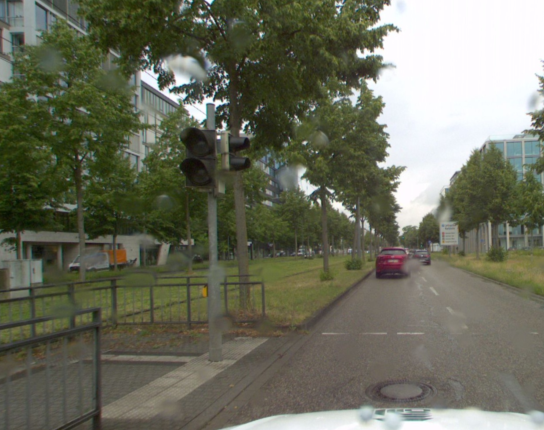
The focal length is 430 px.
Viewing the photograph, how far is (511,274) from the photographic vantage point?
16.2 metres

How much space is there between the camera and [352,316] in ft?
31.1

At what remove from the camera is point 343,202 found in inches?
1454

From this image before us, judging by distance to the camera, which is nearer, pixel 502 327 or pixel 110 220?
pixel 502 327

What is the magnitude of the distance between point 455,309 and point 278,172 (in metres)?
9.07

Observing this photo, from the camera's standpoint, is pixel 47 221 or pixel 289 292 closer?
pixel 289 292

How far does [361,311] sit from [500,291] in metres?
6.55

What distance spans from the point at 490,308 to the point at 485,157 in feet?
98.9

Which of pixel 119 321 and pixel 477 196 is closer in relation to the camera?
pixel 119 321

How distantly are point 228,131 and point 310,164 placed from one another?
11034 millimetres

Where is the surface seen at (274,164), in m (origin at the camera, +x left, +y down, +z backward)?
(-0.24, -1.87, -16.81)

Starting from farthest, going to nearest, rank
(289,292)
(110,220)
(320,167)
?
(110,220)
(320,167)
(289,292)

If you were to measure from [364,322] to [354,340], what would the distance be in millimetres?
1885

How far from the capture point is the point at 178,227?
174 feet

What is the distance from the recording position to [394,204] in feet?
182

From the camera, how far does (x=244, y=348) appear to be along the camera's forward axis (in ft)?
22.0

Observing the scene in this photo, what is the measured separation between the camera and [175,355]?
641 cm

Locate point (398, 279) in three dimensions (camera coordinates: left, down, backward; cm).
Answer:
(-622, 312, -2008)

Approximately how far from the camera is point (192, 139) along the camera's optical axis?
20.0 feet

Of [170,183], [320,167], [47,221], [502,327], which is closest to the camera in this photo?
[502,327]

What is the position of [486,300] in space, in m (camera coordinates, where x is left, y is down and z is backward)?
(-6.17, 2.43, -11.16)

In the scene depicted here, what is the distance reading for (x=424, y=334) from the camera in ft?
22.6

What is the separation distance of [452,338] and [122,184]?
40.7 m
